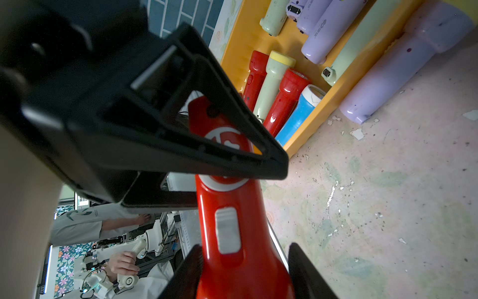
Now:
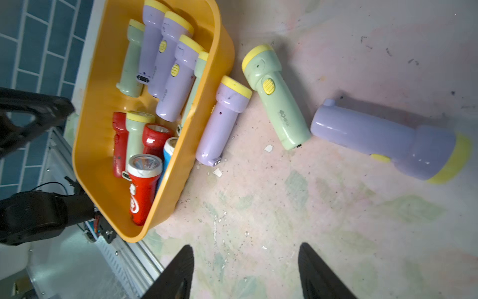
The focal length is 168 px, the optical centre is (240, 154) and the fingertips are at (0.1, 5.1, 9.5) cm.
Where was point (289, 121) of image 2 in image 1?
out of view
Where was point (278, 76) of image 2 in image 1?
out of view
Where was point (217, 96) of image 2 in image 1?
[416, 23]
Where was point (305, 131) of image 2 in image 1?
out of view
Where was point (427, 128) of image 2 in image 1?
out of view
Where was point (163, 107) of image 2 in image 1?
[313, 44]
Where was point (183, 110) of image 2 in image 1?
[332, 50]
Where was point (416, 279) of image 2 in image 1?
out of view
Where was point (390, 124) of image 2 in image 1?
out of view
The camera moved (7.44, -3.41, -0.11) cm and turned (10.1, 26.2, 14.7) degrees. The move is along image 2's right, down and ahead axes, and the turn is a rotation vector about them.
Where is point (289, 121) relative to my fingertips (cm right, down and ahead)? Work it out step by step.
Same point in image 1: out of view, so can't triangulate
Estimated depth ≈ 19.4 cm
Right of the camera ≈ 5.6 cm
Down from the camera ≈ -3.6 cm
Offset = (right, down, depth) - fingertips = (5.6, -3.6, 19.4) - (0.1, 5.1, 9.5) = (5.5, -8.7, 9.9) cm
Between the fingers? no
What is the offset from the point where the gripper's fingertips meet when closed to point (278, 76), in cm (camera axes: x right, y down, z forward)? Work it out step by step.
Same point in image 1: out of view, so can't triangulate
Estimated depth ≈ 20.2 cm
Right of the camera ≈ 4.5 cm
Down from the camera ≈ -8.8 cm
Offset = (right, down, depth) - fingertips = (4.5, -8.8, 20.2) - (0.1, 5.1, 9.5) = (4.4, -13.9, 10.7) cm
Between the fingers? no
